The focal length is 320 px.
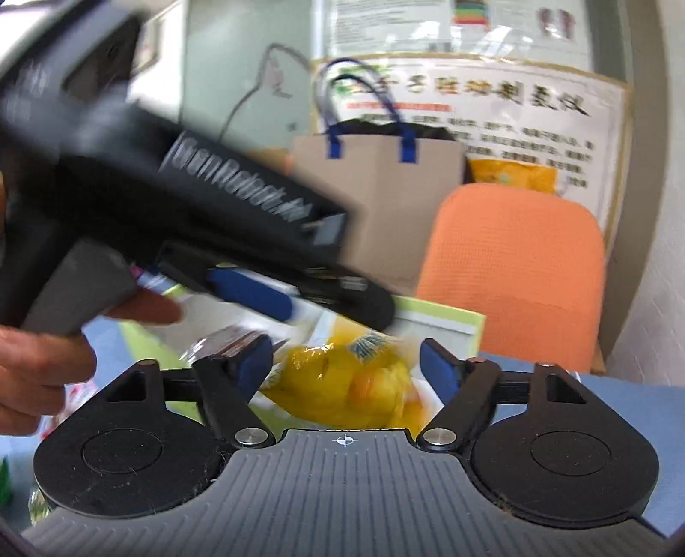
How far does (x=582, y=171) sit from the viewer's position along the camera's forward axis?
2.216 feet

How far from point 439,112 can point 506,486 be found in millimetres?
946

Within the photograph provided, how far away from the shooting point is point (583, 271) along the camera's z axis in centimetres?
47.1

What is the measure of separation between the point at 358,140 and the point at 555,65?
59.1cm

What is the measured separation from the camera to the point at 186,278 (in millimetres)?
157

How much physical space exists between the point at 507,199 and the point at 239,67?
1185 millimetres

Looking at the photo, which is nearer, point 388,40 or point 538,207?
point 538,207

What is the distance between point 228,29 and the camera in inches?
41.16

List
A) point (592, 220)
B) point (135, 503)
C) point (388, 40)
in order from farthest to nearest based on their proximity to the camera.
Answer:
point (388, 40), point (592, 220), point (135, 503)

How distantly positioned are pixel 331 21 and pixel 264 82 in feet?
1.245

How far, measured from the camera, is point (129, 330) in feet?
0.738

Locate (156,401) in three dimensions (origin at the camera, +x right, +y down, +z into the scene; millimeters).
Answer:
(-46, 31, 62)

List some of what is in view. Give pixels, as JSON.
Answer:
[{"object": "yellow pack", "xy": [351, 386]}]

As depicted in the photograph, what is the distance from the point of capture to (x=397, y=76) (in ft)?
2.700

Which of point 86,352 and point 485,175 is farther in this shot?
point 485,175

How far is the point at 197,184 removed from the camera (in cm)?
7.2

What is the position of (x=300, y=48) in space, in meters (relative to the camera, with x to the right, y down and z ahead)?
(-0.176, -0.800, 0.945)

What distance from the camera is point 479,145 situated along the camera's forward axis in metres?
0.798
